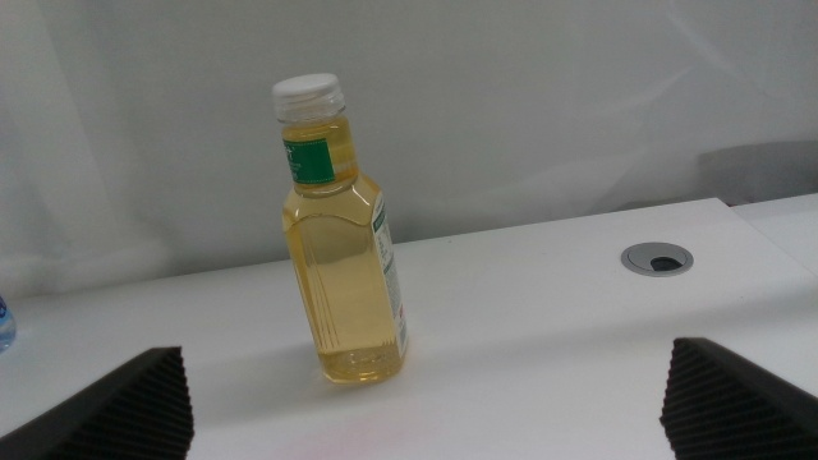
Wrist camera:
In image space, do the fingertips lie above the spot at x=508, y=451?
Yes

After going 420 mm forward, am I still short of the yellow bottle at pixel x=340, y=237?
No

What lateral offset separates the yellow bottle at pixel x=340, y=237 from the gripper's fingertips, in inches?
1.8 to the left

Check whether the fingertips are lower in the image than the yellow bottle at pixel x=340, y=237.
Yes

